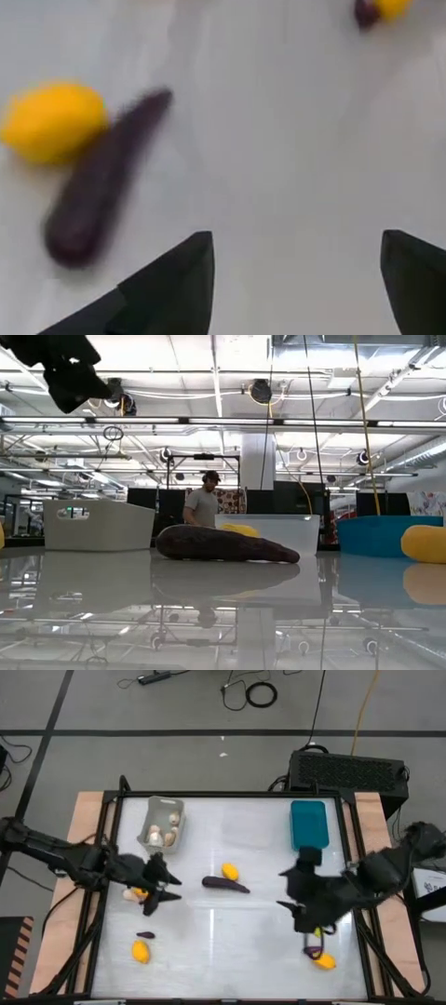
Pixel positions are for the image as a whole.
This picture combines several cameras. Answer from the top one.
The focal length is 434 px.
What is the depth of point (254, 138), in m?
0.36
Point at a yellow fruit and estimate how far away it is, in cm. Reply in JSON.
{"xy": [53, 122], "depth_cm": 27.0}
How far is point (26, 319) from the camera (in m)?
0.25
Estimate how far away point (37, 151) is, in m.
0.28
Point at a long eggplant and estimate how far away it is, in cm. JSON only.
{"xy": [99, 177], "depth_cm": 26.3}
